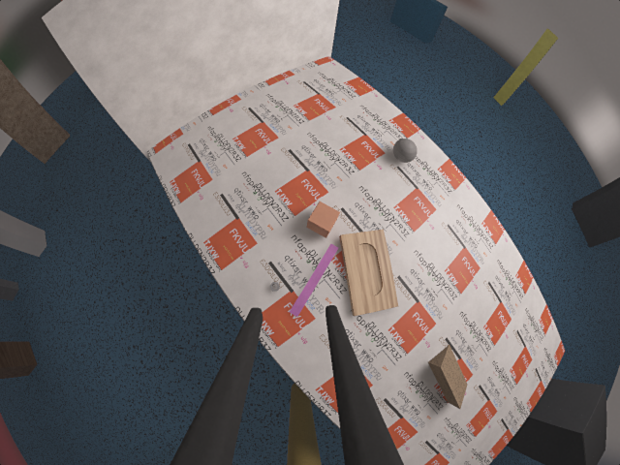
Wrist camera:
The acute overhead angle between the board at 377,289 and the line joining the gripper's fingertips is 84 degrees.
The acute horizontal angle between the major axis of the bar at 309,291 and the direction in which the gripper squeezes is 56 degrees.
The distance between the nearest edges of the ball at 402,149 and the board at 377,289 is 0.170 meters.
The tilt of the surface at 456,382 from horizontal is 39 degrees.
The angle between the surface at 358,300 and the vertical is 90 degrees.
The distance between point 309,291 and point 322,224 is 0.123 meters.
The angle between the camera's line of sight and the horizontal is 74 degrees.
